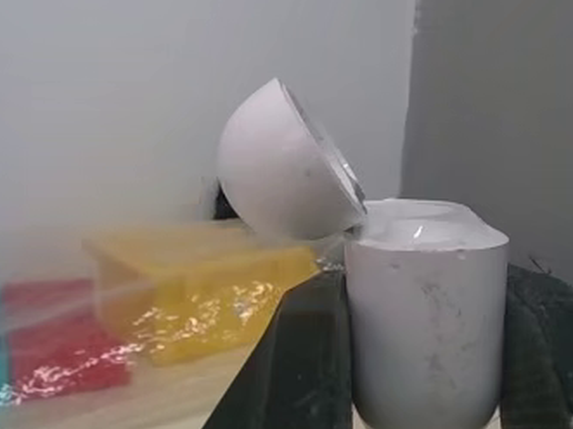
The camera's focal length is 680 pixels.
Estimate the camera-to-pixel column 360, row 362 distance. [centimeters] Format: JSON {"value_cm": 8.3}
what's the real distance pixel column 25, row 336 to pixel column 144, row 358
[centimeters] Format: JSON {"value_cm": 7.4}
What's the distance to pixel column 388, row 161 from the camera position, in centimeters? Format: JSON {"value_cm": 90.7}
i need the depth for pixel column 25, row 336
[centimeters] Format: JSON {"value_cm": 43.9}
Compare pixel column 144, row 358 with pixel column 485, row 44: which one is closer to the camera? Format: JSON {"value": "pixel column 144, row 358"}
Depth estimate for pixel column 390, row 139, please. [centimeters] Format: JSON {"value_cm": 90.1}
